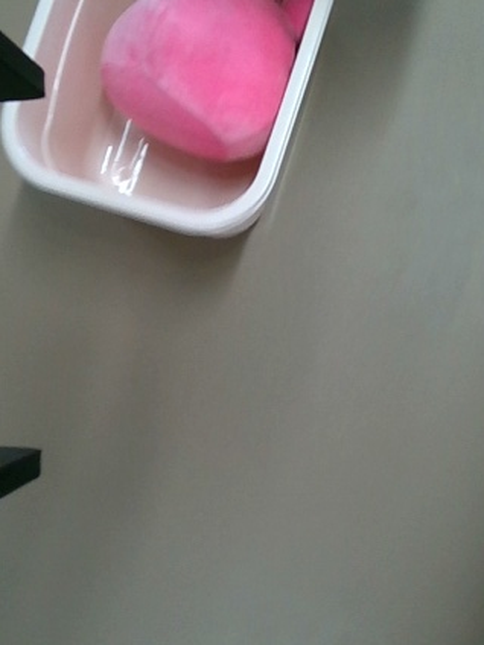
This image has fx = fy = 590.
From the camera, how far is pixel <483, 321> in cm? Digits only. 57.1
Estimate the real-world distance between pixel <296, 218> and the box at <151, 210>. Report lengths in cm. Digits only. 19.4
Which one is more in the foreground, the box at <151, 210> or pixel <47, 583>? box at <151, 210>
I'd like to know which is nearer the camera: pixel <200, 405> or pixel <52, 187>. pixel <52, 187>
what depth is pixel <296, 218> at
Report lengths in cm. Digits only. 60.0
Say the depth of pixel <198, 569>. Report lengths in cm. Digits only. 58.1
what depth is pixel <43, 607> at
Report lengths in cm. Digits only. 59.6
